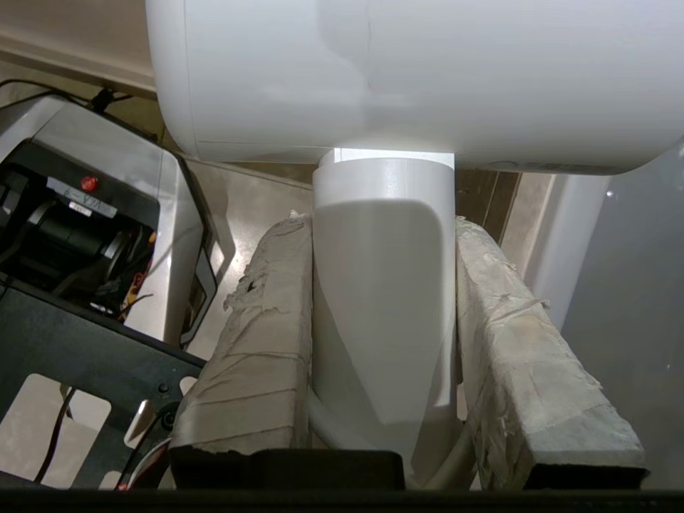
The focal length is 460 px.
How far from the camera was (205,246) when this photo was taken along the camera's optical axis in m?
0.947

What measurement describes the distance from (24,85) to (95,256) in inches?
16.88

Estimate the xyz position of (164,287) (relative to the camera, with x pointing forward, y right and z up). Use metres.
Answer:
(0.897, -0.346, -0.061)

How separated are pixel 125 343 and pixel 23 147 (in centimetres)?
74.5

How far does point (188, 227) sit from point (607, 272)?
724mm

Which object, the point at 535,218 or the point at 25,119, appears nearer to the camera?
the point at 535,218

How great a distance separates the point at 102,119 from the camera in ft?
2.769

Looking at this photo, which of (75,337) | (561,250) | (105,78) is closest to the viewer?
(75,337)

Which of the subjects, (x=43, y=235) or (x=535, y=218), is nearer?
(x=535, y=218)

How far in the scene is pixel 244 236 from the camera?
1085 millimetres

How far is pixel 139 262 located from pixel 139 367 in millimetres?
696

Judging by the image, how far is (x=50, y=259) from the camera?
2.970ft

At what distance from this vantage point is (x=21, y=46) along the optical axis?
765 mm

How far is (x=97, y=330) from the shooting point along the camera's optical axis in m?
0.287

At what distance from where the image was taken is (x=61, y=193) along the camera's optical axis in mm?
860

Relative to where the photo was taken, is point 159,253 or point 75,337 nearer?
point 75,337

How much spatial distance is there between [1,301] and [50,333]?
0.032 meters

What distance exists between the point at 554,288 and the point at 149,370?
1.652 ft

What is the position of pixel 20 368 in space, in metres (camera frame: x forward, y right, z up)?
(0.271, -0.192, -0.067)

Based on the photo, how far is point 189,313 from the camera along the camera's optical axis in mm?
953

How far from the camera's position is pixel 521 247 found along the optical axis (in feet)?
2.006

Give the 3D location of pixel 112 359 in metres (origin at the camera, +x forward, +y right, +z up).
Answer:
(0.289, -0.145, -0.065)

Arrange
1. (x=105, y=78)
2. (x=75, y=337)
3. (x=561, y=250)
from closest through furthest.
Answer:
(x=75, y=337) < (x=561, y=250) < (x=105, y=78)
